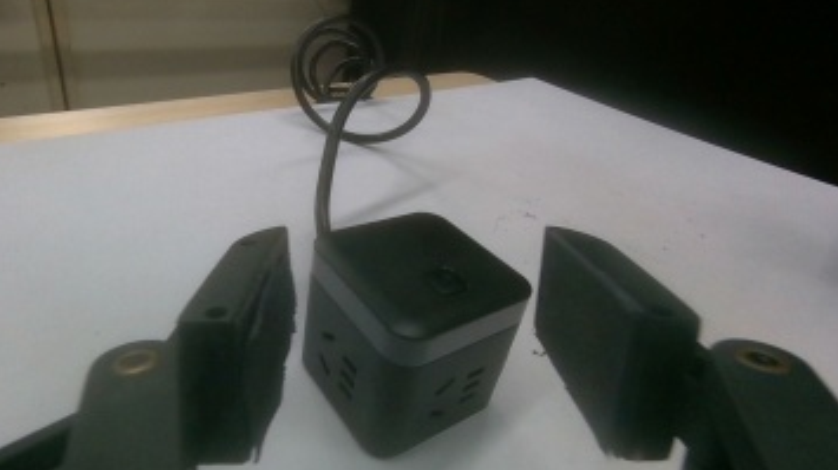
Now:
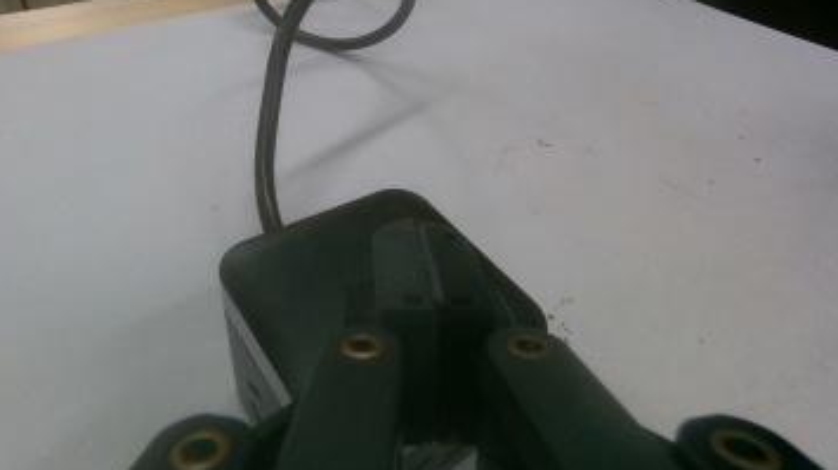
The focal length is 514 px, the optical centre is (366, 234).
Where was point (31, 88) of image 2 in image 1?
[128, 157]
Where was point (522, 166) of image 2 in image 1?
[513, 230]
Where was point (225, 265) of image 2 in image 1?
[315, 246]
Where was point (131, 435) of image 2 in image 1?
hidden
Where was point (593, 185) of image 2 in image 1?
hidden
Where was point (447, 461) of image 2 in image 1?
[463, 401]
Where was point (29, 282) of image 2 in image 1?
[138, 285]
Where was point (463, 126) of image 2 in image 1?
[465, 200]
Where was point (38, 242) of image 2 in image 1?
[143, 259]
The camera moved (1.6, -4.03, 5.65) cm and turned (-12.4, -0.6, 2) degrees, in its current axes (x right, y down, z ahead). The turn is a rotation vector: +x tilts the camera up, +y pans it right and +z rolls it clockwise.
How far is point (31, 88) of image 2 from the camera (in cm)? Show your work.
Same point in image 1: (128, 157)
Lens distortion: small
With the camera's turn undone = (128, 157) rotated by (12.4, 0.6, -2) degrees = (117, 47)
Parallax in x = 117 - 31 = 86 px
Pixels from centre = 117 - 366 = -249 px
Depth = (focal length * move right - pixels from centre * move ahead) / parallax = (514 * 1.6 - (-249) * 5.65) / 86 = (822.4 - (-1406.85)) / 86 = 2229.25 / 86 = 25.9 cm
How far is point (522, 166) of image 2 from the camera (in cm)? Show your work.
Same point in image 1: (513, 230)
Lens distortion: small
With the camera's turn undone = (513, 230) rotated by (12.4, 0.6, -2) degrees = (521, 111)
Parallax in y = 111 - 166 = -55 px
Pixels from centre = 111 - 234 = -123 px
Depth = (focal length * move down - pixels from centre * move ahead) / parallax = (514 * (-4.03) - (-123) * 5.65) / (-55) = (-2071.42 - (-694.95)) / (-55) = -1376.47 / (-55) = 25.0 cm
